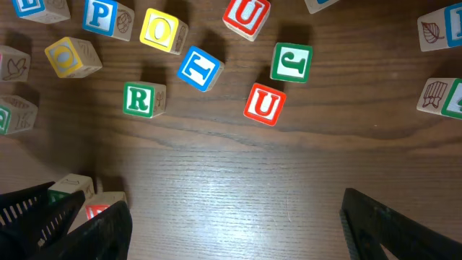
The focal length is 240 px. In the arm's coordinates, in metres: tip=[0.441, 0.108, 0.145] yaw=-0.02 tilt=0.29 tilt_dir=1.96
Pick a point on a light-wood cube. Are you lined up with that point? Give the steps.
Light-wood cube: at (15, 60)
Spot straight below the gripper: (246, 138)
Offset right in the image ≈ -0.239 m
Offset up in the image ≈ 0.079 m
Image right, in the arm's axes = (cos(yaw), sin(yaw)) = (cos(-0.02), sin(-0.02)) = (1.000, -0.020)
Image up, in the arm's axes = (-sin(yaw), cos(yaw)) = (0.020, 1.000)
Move = offset right × image right + offset up × image up = -0.239 × (1.000, -0.020) + 0.079 × (0.020, 1.000) = (-0.237, 0.084) m
Goal = tip + move = (0.441, 0.108) + (-0.237, 0.084) = (0.204, 0.192) m
Length of the move = √((-0.237)² + 0.084²) = 0.251 m
Lined up (within 0.02 m)? 0.251 ≥ 0.02, so no
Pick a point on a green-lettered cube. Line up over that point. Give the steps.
Green-lettered cube: at (292, 55)
Spot straight below the gripper: (246, 138)
Offset right in the image ≈ 0.038 m
Offset up in the image ≈ 0.079 m
Image right, in the arm's axes = (cos(yaw), sin(yaw)) = (cos(-0.02), sin(-0.02)) = (1.000, -0.020)
Image up, in the arm's axes = (-sin(yaw), cos(yaw)) = (0.020, 1.000)
Move = offset right × image right + offset up × image up = 0.038 × (1.000, -0.020) + 0.079 × (0.020, 1.000) = (0.040, 0.078) m
Goal = tip + move = (0.441, 0.108) + (0.040, 0.078) = (0.481, 0.186) m
Length of the move = √(0.040² + 0.078²) = 0.088 m
Lined up before the move (within 0.02 m)? 0.088 ≥ 0.02, so no
